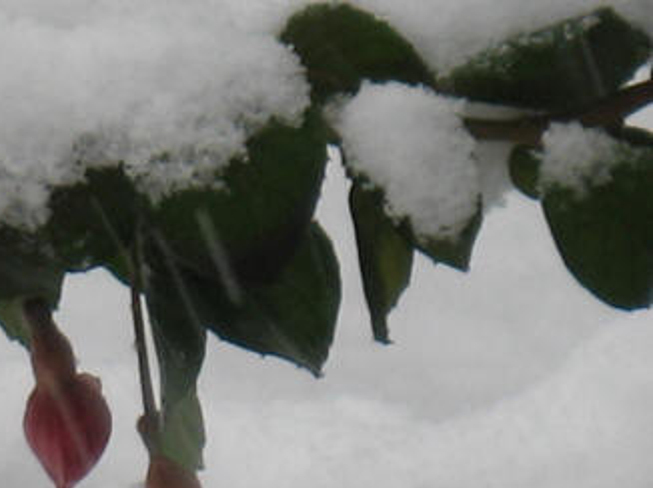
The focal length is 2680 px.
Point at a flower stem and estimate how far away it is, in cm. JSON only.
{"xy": [143, 347], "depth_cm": 40.2}
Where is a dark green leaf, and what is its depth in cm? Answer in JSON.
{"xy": [177, 359], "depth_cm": 39.9}
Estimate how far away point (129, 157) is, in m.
0.379
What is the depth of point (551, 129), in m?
0.418
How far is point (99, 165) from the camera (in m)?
0.381
